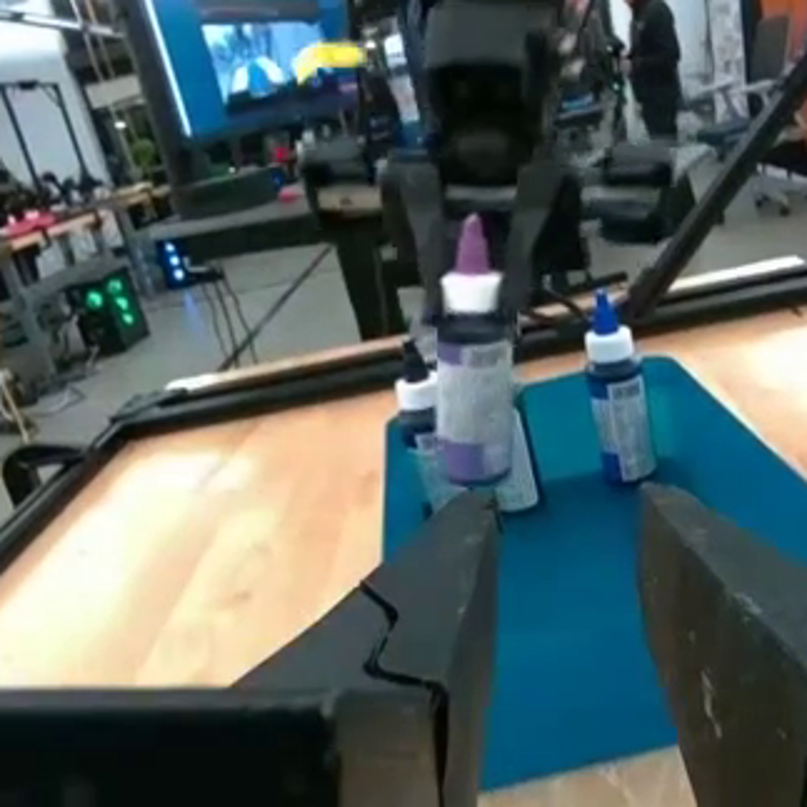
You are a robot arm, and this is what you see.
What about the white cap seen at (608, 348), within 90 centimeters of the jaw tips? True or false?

true

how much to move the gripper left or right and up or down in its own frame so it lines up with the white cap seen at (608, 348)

right 6.3 centimeters, then down 10.1 centimeters

